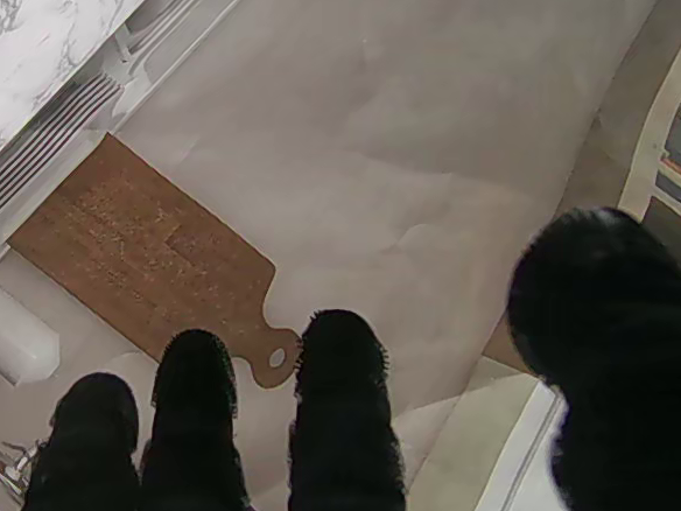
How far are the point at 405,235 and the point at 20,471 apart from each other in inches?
18.91

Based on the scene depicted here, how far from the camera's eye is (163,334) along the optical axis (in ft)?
2.10

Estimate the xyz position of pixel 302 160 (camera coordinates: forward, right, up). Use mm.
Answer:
(743, -45, 110)

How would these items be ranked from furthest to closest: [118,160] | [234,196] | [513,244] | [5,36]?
[513,244] > [234,196] > [118,160] > [5,36]

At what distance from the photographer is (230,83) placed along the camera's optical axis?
0.73 metres

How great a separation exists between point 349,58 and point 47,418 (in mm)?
541

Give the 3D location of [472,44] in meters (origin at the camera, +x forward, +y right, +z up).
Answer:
(0.881, 0.167, 0.277)

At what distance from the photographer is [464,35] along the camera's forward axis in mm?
879

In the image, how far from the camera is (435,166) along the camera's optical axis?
2.662ft

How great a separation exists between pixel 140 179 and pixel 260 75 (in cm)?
19.8

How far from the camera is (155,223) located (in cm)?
65.8

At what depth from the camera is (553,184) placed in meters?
0.88

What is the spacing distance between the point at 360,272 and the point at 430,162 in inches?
6.69

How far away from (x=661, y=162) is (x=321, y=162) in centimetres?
48.4

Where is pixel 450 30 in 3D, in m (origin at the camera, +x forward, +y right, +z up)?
(0.872, 0.139, 0.294)

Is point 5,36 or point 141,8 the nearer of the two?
point 5,36

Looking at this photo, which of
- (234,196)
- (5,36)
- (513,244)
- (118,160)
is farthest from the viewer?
(513,244)

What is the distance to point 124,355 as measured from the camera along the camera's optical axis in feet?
2.04

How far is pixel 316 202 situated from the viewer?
73.8cm

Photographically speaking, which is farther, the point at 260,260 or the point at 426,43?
the point at 426,43

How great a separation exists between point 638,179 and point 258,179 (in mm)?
516

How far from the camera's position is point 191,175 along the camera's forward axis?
686 millimetres
